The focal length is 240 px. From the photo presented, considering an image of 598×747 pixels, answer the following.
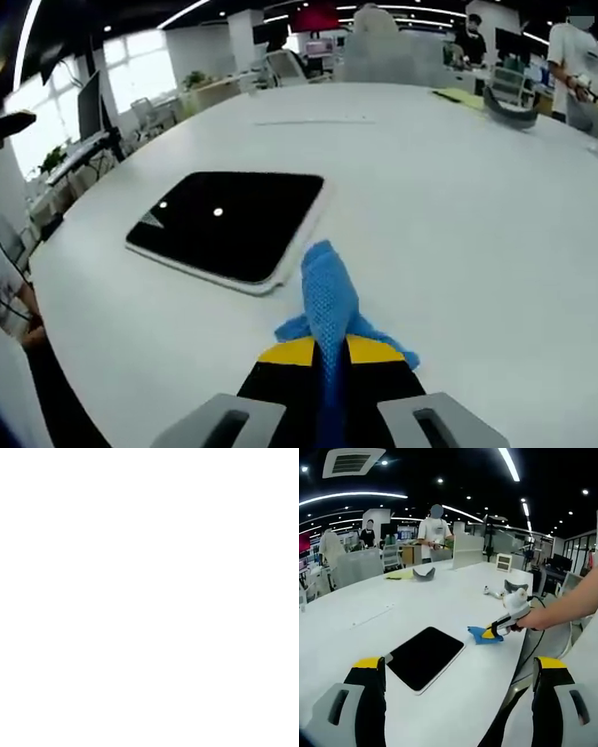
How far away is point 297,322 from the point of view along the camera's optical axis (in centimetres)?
13.4

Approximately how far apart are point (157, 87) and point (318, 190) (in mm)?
5710

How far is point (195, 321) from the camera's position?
0.527 ft

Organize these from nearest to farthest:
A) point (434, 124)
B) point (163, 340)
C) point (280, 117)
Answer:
point (163, 340) < point (434, 124) < point (280, 117)

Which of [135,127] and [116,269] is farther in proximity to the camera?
[135,127]

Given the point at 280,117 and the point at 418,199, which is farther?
the point at 280,117

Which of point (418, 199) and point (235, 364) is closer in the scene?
point (235, 364)

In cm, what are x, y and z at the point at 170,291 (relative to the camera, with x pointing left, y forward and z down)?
(11.6, 18.6, 5.9)

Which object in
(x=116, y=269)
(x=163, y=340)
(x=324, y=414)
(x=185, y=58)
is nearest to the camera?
(x=324, y=414)

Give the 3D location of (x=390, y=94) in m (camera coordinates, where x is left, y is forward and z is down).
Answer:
(-0.286, 0.657, -0.423)

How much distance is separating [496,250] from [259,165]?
0.31 metres

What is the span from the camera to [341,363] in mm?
88

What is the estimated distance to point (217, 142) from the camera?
48.1cm

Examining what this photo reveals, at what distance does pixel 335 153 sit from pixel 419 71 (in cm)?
88.3

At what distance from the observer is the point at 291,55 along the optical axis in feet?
5.44

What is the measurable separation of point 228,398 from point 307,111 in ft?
1.96

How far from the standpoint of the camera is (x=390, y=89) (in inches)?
28.70

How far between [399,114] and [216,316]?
51.8cm

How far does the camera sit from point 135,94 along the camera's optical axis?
3.61m

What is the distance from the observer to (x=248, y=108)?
0.72 meters

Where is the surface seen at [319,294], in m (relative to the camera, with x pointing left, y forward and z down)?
(-0.010, 0.117, 0.035)

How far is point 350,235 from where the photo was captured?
203mm

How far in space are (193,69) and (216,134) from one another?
5.92 m
